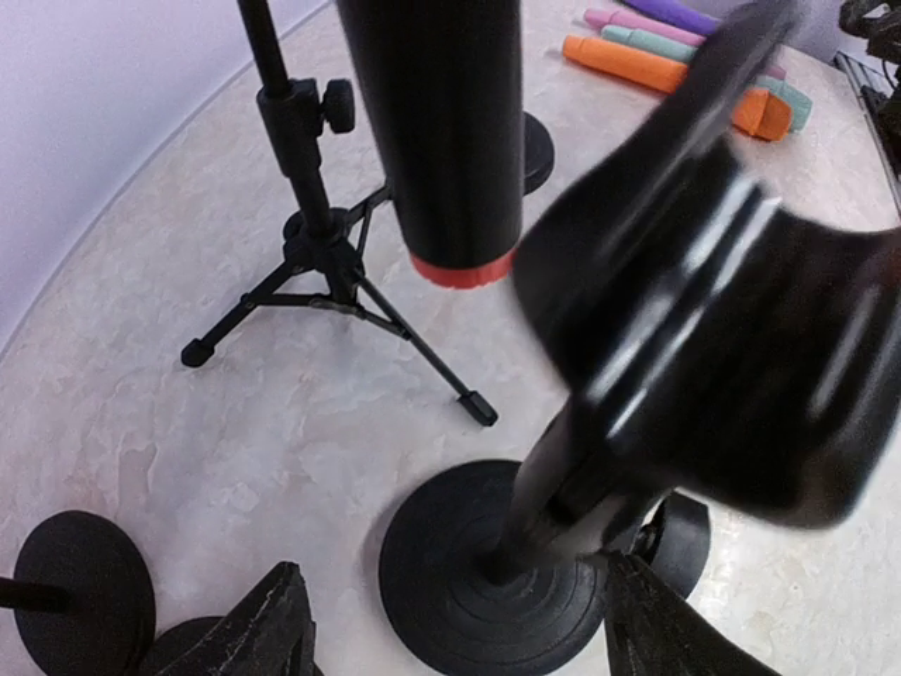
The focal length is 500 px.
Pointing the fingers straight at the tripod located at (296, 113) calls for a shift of 5.9 cm left and 8.9 cm up.
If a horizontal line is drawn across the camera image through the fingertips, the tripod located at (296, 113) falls above it.
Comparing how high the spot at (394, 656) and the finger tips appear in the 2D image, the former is lower.
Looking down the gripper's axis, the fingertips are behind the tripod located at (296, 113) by 12.5 cm.
